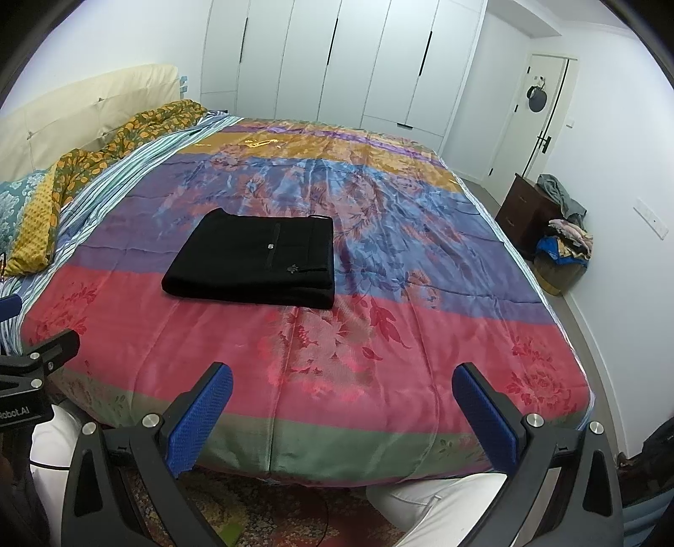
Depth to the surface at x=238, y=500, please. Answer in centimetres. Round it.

Maybe 50 centimeters.

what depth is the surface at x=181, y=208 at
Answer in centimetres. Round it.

The camera is 58 centimeters from the surface at x=181, y=208.

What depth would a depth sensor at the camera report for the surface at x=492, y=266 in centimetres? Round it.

62 centimeters or so.

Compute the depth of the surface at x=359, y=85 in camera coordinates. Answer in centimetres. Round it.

173 centimeters from the camera.

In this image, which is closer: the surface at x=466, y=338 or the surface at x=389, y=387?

The surface at x=389, y=387, I think.

